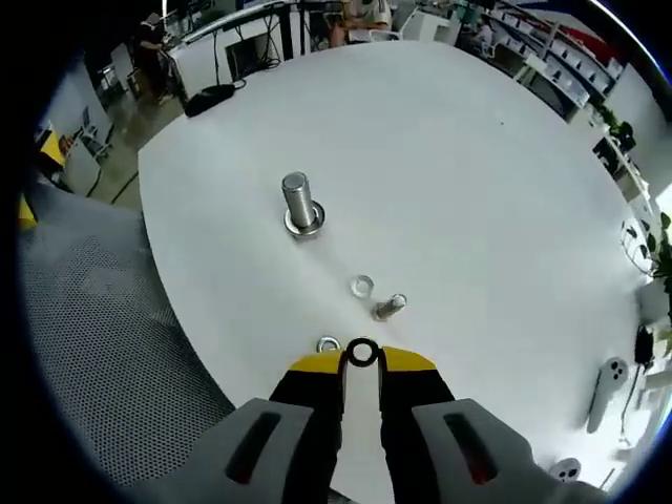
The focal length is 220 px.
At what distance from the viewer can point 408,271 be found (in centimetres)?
19.7

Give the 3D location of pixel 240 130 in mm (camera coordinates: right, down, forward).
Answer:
(-166, -181, 266)

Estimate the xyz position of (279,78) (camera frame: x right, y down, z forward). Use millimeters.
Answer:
(-151, -361, 338)

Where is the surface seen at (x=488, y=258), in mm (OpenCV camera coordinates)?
(145, 7, 207)

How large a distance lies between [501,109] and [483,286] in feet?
1.500

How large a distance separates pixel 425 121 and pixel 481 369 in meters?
0.337

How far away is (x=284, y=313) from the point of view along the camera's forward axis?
17.8cm

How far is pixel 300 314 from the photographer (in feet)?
0.585

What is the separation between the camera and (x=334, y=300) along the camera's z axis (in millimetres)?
184

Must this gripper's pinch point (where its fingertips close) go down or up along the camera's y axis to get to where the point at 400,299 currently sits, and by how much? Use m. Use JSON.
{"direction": "up", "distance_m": 0.028}

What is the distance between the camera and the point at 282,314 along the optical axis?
0.177 meters

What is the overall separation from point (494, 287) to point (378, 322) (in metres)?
0.127

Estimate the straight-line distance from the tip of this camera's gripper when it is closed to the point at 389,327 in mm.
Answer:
55

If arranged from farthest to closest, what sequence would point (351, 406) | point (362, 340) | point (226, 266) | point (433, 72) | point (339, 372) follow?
point (433, 72) → point (226, 266) → point (351, 406) → point (362, 340) → point (339, 372)

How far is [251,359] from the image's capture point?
160mm

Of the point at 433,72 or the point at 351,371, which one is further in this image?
the point at 433,72

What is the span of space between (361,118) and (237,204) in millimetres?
207

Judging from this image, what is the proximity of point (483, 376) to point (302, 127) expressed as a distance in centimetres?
36.4

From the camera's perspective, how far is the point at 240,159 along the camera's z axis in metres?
0.242

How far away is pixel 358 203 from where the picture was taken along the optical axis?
0.221 m

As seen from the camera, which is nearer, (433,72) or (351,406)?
(351,406)

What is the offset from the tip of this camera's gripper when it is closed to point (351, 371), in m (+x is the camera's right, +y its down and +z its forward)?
(-0.012, 0.041, 0.035)

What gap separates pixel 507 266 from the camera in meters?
0.205

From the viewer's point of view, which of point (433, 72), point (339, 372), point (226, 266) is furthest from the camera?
point (433, 72)

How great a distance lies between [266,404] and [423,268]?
0.174 metres

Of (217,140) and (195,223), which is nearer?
(195,223)

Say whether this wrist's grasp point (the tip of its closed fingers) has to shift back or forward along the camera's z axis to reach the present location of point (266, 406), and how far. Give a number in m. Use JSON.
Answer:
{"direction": "back", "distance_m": 0.072}
